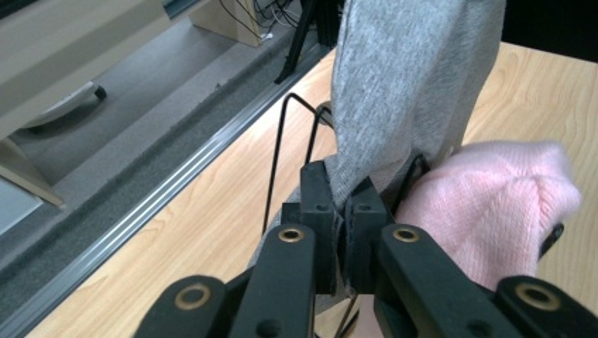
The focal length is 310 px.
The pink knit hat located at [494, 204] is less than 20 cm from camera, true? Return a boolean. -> True
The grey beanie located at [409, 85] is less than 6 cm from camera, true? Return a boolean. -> False
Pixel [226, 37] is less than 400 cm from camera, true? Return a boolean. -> True
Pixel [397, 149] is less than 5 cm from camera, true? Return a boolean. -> False
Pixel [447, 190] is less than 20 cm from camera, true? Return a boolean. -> True
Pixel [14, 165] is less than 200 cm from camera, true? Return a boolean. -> True
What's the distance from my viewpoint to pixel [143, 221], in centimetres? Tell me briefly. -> It's 107.4 cm away.
